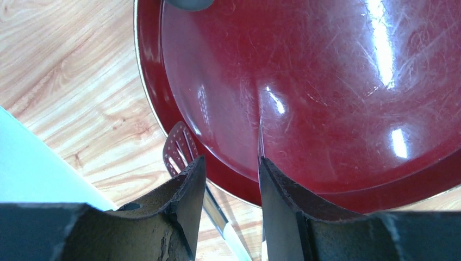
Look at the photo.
Q: What about the dark red round plate seen at (336, 69), within 9 centimetres of the jaw tips? Write 1 for yes and 0 for no.
A: 0
